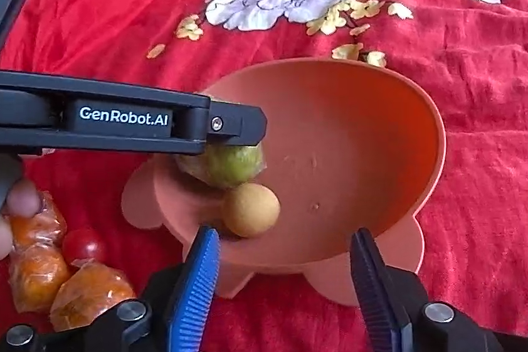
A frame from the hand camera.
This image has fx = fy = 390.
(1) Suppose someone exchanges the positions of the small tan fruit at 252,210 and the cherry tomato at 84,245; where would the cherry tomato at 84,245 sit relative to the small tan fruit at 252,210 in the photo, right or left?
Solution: right
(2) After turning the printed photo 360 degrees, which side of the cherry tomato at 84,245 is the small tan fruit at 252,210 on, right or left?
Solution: right
